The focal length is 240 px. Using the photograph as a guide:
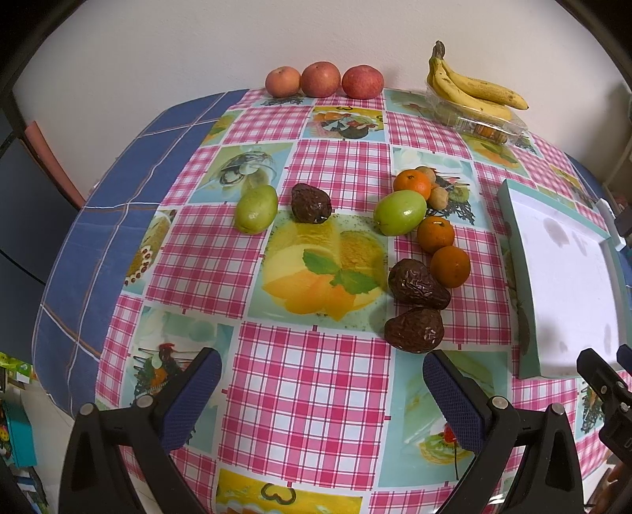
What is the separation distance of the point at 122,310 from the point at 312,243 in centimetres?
22.5

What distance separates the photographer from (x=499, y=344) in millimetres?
170

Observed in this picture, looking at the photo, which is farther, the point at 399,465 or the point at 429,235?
the point at 429,235

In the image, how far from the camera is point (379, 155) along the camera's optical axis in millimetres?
272

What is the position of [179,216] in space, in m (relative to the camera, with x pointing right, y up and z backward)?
(-0.171, 0.075, -0.252)

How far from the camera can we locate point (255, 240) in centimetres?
22.8

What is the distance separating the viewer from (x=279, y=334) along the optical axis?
0.188 metres

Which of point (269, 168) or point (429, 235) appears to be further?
point (269, 168)

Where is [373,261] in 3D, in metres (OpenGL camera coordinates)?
(0.048, 0.014, -0.211)

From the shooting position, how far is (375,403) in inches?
6.27

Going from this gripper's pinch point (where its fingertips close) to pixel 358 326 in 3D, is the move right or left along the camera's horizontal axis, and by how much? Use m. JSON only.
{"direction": "right", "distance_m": 0.030}

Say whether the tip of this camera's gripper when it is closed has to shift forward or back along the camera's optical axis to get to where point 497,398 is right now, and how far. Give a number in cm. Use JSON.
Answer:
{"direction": "back", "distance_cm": 7.0}

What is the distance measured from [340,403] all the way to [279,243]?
150mm

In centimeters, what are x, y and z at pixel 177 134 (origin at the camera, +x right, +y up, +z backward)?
(-28.4, 28.4, -35.7)

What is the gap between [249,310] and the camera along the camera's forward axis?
19.7 cm

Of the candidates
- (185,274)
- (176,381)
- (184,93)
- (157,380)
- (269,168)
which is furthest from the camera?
(184,93)

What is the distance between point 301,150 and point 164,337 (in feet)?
0.885

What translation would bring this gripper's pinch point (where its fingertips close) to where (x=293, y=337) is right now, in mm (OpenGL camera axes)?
(-20, -12, -56)

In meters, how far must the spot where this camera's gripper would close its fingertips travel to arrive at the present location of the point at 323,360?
0.054

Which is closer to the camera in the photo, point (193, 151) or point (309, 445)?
point (309, 445)

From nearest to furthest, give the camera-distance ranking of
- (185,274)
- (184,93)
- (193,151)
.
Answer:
(185,274)
(193,151)
(184,93)

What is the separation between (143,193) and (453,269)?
413 millimetres

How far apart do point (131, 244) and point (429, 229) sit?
1.125ft

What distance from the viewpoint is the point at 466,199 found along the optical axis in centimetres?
24.0

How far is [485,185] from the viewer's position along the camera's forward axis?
249mm

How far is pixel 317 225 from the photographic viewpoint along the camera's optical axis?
0.760 feet

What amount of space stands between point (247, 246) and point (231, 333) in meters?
0.086
